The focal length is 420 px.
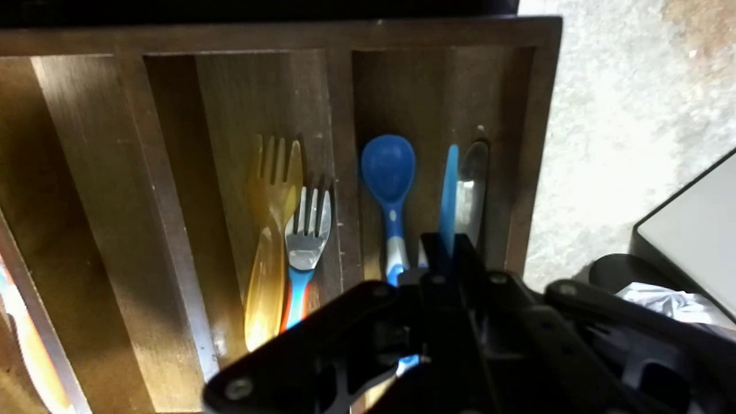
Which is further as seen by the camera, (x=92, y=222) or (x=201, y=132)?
(x=92, y=222)

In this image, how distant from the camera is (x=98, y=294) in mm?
223

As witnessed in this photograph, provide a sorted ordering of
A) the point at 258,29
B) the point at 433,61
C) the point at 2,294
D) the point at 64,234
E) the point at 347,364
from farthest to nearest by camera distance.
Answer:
the point at 2,294
the point at 64,234
the point at 433,61
the point at 258,29
the point at 347,364

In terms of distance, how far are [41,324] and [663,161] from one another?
1.091m

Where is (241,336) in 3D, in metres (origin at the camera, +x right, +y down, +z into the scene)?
(-0.073, 0.071, 0.236)

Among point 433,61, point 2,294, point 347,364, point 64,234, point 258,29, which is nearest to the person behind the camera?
point 347,364

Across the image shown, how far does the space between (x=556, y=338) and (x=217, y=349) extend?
0.168 m

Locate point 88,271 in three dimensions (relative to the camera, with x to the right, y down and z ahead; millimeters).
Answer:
(-144, 32, 215)

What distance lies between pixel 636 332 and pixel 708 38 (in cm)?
99.3

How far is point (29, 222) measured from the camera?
0.182 meters

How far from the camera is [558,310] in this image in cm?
11.5

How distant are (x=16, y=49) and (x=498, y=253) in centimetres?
19.1

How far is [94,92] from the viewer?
18.8cm

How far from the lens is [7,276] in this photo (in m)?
0.209

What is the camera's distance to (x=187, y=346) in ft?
0.824

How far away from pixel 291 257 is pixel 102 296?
0.106 m

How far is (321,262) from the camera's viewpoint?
217mm

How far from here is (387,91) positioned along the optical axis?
0.592 feet

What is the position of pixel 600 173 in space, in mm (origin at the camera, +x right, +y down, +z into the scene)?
(508, -81, 936)

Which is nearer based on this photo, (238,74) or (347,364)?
(347,364)

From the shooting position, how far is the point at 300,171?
0.200 metres

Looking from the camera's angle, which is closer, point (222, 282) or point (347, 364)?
point (347, 364)

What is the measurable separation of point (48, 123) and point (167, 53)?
95mm
